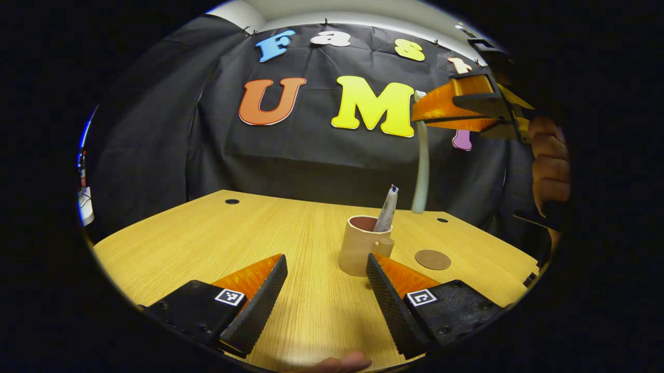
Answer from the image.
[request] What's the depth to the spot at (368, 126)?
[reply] 58.3 centimetres, roughly.
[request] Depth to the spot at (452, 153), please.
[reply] Around 59.6 centimetres.
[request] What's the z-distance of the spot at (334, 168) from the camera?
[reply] About 60.7 centimetres from the camera.
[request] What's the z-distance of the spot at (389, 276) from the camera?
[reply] Estimated at 9.9 centimetres.
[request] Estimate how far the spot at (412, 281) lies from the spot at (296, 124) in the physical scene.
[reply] Close to 64.3 centimetres.
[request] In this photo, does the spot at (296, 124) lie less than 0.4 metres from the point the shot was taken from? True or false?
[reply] False
